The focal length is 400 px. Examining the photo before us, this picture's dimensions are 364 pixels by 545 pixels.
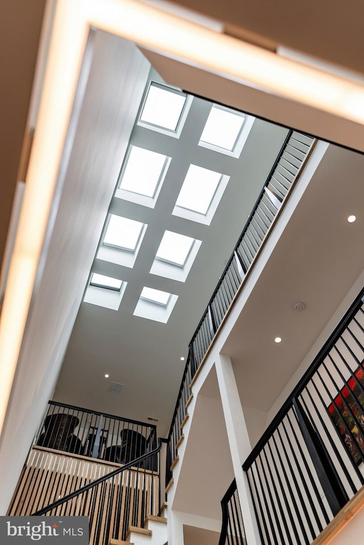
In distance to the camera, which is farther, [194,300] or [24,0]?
[194,300]

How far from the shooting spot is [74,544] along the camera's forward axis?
234 centimetres

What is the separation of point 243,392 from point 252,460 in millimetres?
2061

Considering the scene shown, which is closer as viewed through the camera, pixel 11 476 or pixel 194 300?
pixel 11 476

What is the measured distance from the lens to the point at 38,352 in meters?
3.20

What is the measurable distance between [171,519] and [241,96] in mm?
5658

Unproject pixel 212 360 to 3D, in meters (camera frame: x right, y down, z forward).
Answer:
(0.44, 1.27, 5.70)

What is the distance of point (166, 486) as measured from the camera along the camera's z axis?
5949 mm

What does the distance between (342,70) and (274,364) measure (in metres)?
4.94

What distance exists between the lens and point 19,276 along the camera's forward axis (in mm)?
1395

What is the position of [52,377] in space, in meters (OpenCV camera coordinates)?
(-2.33, 1.88, 7.14)

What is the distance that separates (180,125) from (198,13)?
664 cm

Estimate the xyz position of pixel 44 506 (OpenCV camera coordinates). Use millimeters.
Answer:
(-2100, 3578, 6078)

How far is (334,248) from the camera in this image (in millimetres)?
4723

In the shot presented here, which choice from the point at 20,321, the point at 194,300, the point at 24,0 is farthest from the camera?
the point at 194,300

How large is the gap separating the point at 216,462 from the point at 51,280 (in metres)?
4.27

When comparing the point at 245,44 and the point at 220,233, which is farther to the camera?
the point at 220,233

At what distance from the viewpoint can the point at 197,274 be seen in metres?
9.08

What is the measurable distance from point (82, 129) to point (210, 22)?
0.84 m

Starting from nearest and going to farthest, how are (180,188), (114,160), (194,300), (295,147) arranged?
(114,160), (295,147), (180,188), (194,300)

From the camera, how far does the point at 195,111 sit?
7.10 metres

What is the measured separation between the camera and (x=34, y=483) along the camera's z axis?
252 inches

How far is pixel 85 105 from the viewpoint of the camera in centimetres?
169
